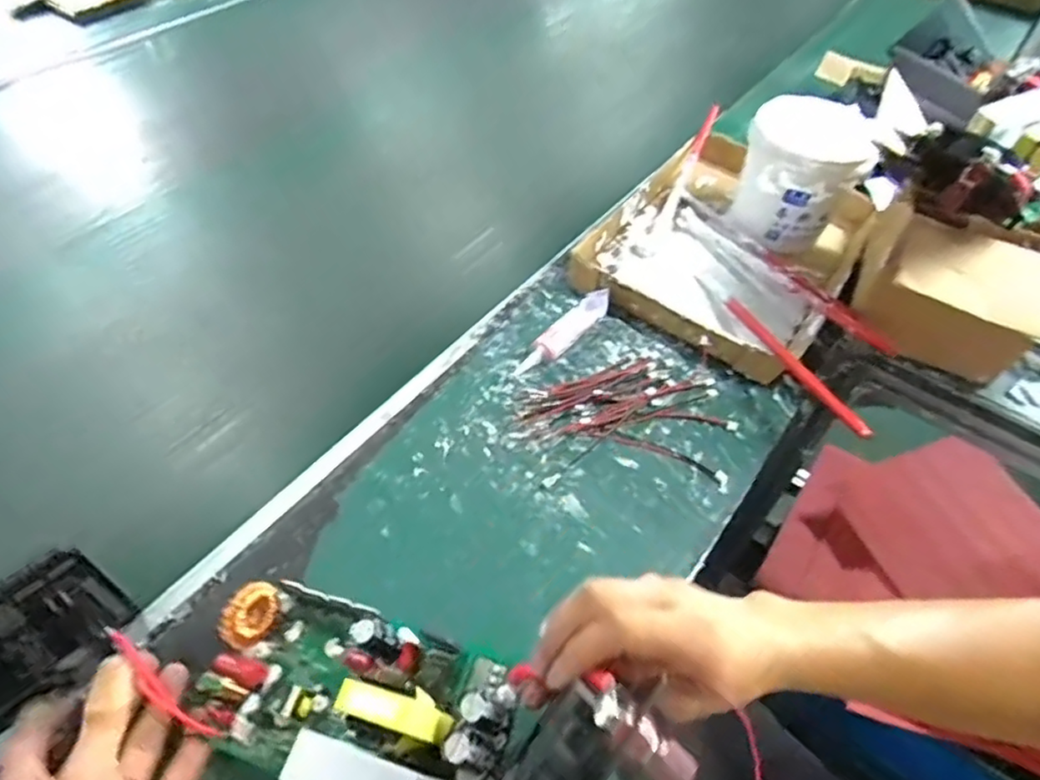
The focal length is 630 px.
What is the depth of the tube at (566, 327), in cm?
59.2
